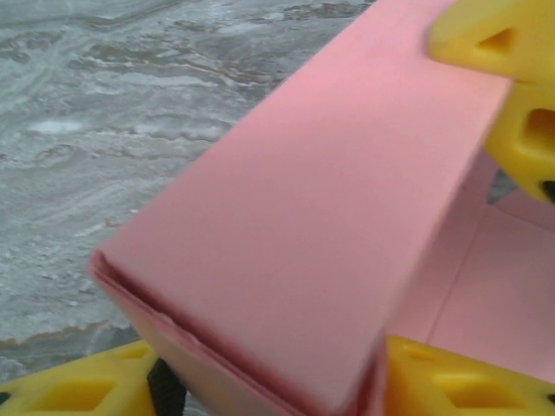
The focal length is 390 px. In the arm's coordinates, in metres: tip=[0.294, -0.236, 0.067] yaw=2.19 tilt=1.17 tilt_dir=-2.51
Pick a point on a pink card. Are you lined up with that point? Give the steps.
Pink card: at (268, 266)
Where the gripper would land, going straight down: (275, 356)
Error right in the picture: about 0.000 m
Error up in the picture: about -0.009 m (as if seen from straight overhead; perspective puts the point's pixel above the landing spot)
Picture right, in the arm's axes = (cos(yaw), sin(yaw)) = (cos(2.19), sin(2.19)) = (-0.580, 0.814)
Picture up, in the arm's axes = (-sin(yaw), cos(yaw)) = (-0.814, -0.580)
Move = error right * picture right + error up * picture up = 0.000 * (-0.580, 0.814) + (-0.009) * (-0.814, -0.580) = (0.007, 0.005) m
New position = tip + move = (0.294, -0.236) + (0.007, 0.005) = (0.301, -0.231) m
Distance to move = sqrt(0.007^2 + 0.005^2) = 0.009 m
Lined up (within 0.02 m)? 0.009 < 0.02, so yes
